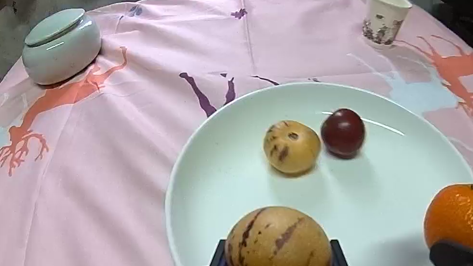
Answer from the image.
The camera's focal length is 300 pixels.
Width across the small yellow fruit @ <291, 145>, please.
0.045 meters.
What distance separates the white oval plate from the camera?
0.240 meters.
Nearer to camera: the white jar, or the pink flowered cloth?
The pink flowered cloth.
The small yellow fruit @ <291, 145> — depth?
0.232 meters.
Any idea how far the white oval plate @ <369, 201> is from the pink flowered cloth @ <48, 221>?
0.289 meters.
